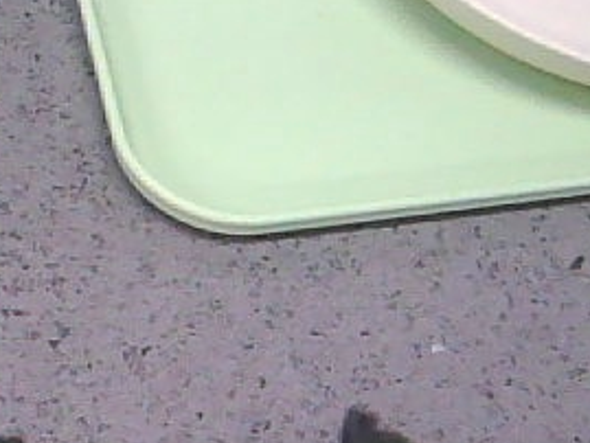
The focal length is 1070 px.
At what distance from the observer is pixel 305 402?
0.889 ft

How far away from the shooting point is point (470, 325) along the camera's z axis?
0.295 metres

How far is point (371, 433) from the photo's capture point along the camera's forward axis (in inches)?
4.44

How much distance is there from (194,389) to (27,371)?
41 mm

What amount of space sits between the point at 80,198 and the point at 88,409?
0.062m

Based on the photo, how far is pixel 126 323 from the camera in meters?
0.271

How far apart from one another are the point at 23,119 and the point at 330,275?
9.7cm

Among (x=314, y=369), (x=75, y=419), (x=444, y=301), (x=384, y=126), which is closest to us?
(x=75, y=419)

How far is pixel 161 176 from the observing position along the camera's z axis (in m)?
0.295

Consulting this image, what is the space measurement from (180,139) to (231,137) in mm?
15

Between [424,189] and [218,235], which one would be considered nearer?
[218,235]

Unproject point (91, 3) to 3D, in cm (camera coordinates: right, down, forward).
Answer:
(-5.9, -6.3, 30.9)

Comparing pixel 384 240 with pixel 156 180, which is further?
pixel 384 240

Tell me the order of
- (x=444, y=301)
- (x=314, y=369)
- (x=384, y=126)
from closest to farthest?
(x=314, y=369), (x=444, y=301), (x=384, y=126)

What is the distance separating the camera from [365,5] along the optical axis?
35.1 centimetres

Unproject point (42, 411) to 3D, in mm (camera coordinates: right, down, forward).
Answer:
(-60, 46, 252)

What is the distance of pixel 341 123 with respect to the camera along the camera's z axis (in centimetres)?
32.1

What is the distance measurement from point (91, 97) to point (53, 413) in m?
0.099

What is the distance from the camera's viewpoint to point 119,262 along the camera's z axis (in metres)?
0.280

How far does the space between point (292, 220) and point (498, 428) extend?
0.244 feet

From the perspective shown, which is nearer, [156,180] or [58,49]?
[156,180]

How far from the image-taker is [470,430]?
277 millimetres

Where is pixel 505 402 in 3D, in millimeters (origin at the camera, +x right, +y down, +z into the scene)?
(54, 47, 284)
